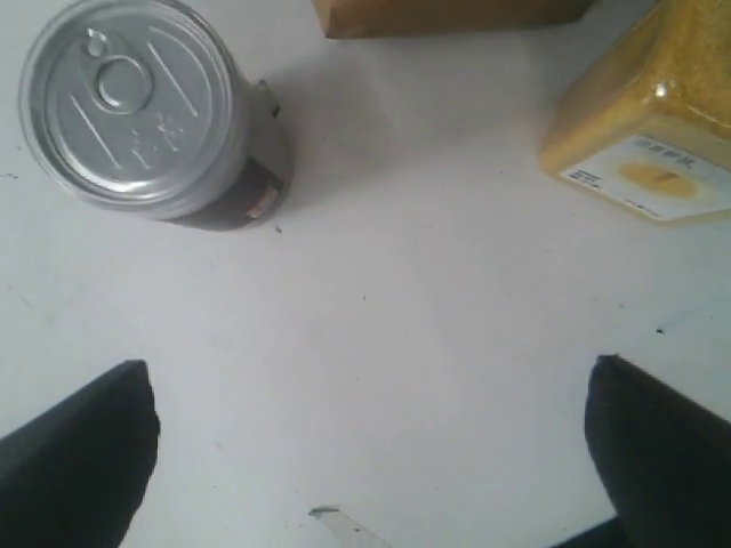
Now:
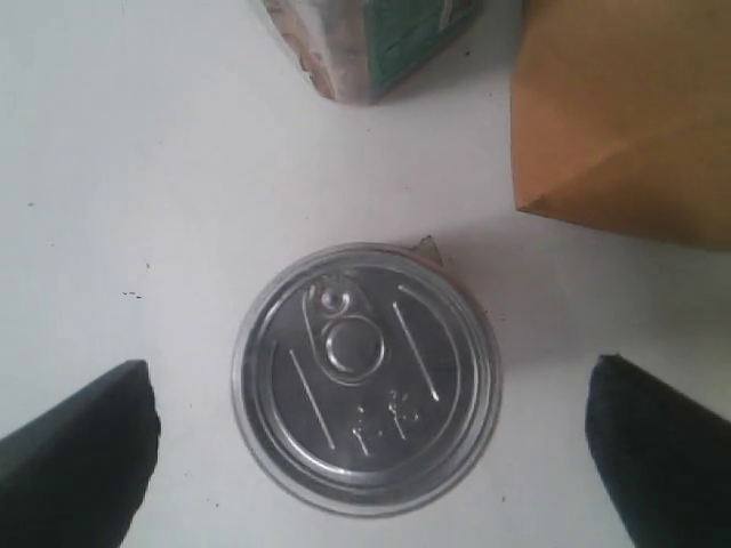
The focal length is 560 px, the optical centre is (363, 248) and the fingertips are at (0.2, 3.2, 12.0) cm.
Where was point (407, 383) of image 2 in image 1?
[170, 108]
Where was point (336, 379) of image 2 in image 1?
[112, 112]
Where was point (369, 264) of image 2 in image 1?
[122, 11]
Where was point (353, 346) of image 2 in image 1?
[120, 83]
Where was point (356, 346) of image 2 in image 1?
[122, 82]
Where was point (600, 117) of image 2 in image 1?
out of view
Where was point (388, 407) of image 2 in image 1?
[158, 127]
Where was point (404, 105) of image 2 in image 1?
out of view
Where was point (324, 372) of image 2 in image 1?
[101, 109]
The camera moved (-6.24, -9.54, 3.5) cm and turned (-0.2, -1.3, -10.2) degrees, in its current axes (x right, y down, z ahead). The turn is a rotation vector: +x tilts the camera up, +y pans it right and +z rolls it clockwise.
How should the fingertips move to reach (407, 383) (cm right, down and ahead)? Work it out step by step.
In image 1: (170, 108)
Lens distortion: small
With the camera's turn undone = (170, 108) rotated by (0.2, 1.3, 10.2) degrees = (212, 76)
Parallax in y = 76 − 383 = -307 px
Pixels from centre = 76 − 248 = -172 px
Depth = (focal length × move down − pixels from centre × move ahead) ÷ parallax = (560 × (-9.54) − (-172) × 3.5) ÷ (-307) = (-5342.4 − (-602)) ÷ (-307) = -4740.4 ÷ (-307) = 15.4 cm
Right of the camera = (x − centre x) × depth ÷ focal length = (407 − 363) × 15.4 ÷ 560 = 1.2 cm
Down from the camera = (y − centre y) × depth ÷ focal length = (383 − 248) × 15.4 ÷ 560 = 3.7 cm
Offset = (right, down, depth) − fingertips = (1.2, 3.7, 15.4) − (0.2, 3.2, 12.0) = (1.0, 0.5, 3.4) cm
Between the fingers? no
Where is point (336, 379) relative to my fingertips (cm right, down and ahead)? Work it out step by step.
In image 1: (112, 112)
Lens distortion: small
With the camera's turn undone = (112, 112) rotated by (0.2, 1.3, 10.2) degrees = (155, 70)
Parallax in y = 70 − 379 = -309 px
Pixels from centre = 70 − 248 = -178 px
Depth = (focal length × move down − pixels from centre × move ahead) ÷ parallax = (560 × (-9.54) − (-178) × 3.5) ÷ (-309) = (-5342.4 − (-623)) ÷ (-309) = -4719.4 ÷ (-309) = 15.3 cm
Right of the camera = (x − centre x) × depth ÷ focal length = (336 − 363) × 15.3 ÷ 560 = -0.7 cm
Down from the camera = (y − centre y) × depth ÷ focal length = (379 − 248) × 15.3 ÷ 560 = 3.6 cm
Offset = (right, down, depth) − fingertips = (-0.7, 3.6, 15.3) − (0.2, 3.2, 12.0) = (-0.9, 0.4, 3.3) cm
Between the fingers? no
